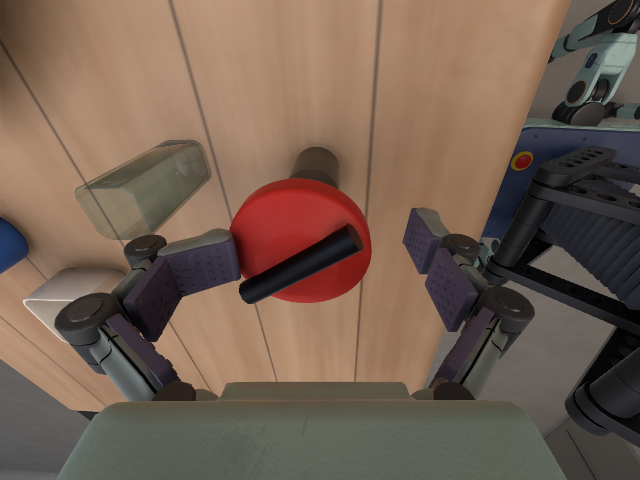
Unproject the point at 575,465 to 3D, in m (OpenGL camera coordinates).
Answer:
(1.886, -1.665, -1.949)

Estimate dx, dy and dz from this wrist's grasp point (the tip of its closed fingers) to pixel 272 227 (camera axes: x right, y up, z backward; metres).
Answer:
(-0.016, -0.002, 0.035)

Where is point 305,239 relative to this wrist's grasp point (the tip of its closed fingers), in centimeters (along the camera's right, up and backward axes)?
(-0.3, -0.7, 3.4)

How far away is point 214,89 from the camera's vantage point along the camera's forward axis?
6.99 inches

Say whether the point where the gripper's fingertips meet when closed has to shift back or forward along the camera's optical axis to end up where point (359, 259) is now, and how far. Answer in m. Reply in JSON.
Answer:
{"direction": "back", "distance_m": 0.024}

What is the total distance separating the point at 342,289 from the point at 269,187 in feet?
0.192

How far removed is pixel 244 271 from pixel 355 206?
0.197 feet

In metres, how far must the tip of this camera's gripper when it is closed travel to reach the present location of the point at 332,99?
0.095

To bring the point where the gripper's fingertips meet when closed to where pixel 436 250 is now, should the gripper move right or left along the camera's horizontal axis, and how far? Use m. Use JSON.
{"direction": "right", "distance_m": 0.056}

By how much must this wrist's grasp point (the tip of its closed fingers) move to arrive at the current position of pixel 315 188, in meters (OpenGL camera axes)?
(0.001, 0.013, 0.035)

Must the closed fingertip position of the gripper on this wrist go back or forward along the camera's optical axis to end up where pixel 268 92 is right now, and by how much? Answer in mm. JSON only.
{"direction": "forward", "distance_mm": 37}

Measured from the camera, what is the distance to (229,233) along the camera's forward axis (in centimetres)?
11.2

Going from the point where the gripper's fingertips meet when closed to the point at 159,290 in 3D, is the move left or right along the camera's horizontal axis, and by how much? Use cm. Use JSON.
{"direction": "left", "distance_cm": 5.4}

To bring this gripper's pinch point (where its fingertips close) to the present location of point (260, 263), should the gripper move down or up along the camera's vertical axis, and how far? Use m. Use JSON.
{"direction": "down", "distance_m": 0.018}

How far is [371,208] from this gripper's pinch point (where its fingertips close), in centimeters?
9.7

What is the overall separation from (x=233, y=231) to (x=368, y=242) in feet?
0.192

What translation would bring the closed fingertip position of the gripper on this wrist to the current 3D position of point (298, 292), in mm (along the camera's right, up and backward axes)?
(-7, -32, 16)

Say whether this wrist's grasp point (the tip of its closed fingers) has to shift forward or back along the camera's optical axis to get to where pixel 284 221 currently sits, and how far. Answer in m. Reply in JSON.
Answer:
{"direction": "back", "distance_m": 0.036}

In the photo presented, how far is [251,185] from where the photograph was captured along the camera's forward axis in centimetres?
21.7

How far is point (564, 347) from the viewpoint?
1.520m
